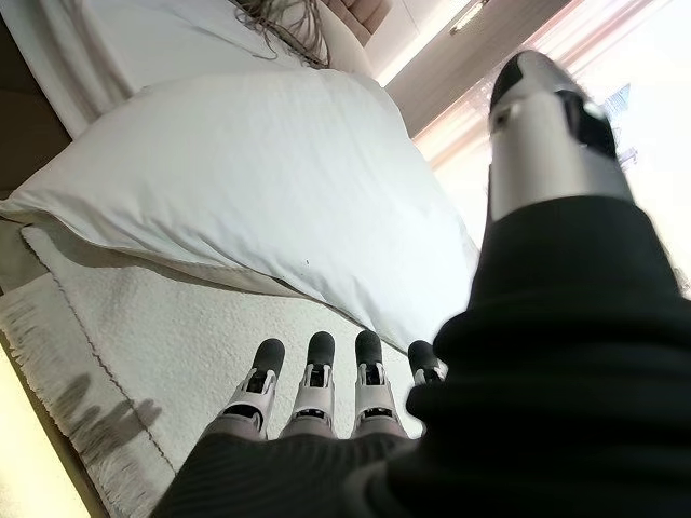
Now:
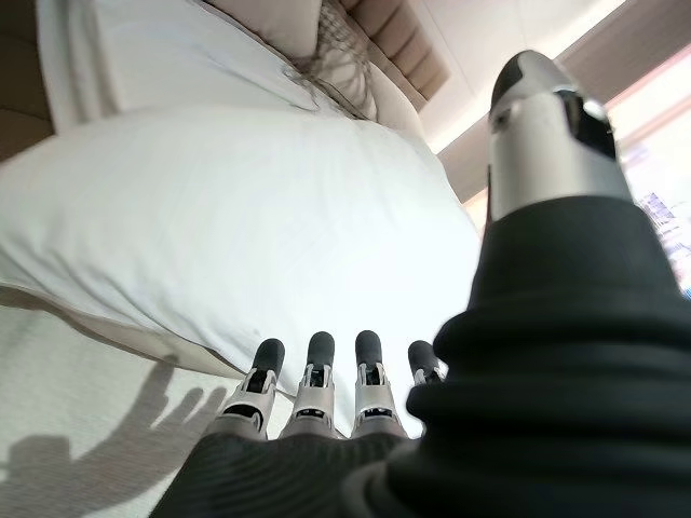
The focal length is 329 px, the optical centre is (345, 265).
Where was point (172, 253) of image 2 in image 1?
[237, 210]
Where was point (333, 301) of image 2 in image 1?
[347, 236]
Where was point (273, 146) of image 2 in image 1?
[271, 109]
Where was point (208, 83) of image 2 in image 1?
[184, 43]
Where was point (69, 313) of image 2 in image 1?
[168, 263]
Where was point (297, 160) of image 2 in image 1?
[291, 120]
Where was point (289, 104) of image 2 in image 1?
[252, 54]
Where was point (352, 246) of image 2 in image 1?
[348, 192]
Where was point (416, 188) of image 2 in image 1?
[381, 133]
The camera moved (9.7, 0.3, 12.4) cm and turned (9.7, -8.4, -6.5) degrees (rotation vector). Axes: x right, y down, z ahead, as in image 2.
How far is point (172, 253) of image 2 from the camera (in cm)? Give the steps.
In image 1: (237, 210)
Lens distortion: small
Without the rotation = (237, 210) rotated by (-9.7, 8.4, 6.5) degrees = (293, 259)
Parallax in x = 293 − 172 = 121 px
Pixels from centre = 293 − 345 = -52 px
Depth = (focal length × move right − pixels from centre × move ahead) ÷ parallax = (329 × 9.7 − (-52) × 12.4) ÷ 121 = (3191.3 − (-644.8)) ÷ 121 = 3836.1 ÷ 121 = 31.7 cm
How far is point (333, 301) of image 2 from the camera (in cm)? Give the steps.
In image 1: (347, 236)
Lens distortion: small
Without the rotation = (347, 236) rotated by (-9.7, 8.4, 6.5) degrees = (396, 295)
Parallax in x = 396 − 333 = 63 px
Pixels from centre = 396 − 345 = 51 px
Depth = (focal length × move right − pixels from centre × move ahead) ÷ parallax = (329 × 9.7 − 51 × 12.4) ÷ 63 = (3191.3 − 632.4) ÷ 63 = 2558.9 ÷ 63 = 40.6 cm
